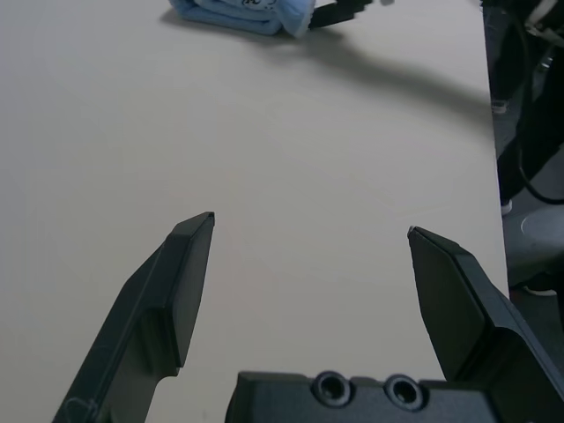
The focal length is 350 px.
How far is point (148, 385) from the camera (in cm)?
8.3
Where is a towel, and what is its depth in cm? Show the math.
Location: (259, 17)
Opposite edges: (182, 18), (310, 18)
Apparent size = 310 - 182 = 128 px
Actual size ≈ 16.7 cm
Depth = focal length · actual size / apparent size = 350 · 16.7 / 128 = 45.7 cm
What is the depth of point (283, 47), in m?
0.44
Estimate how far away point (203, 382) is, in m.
0.20
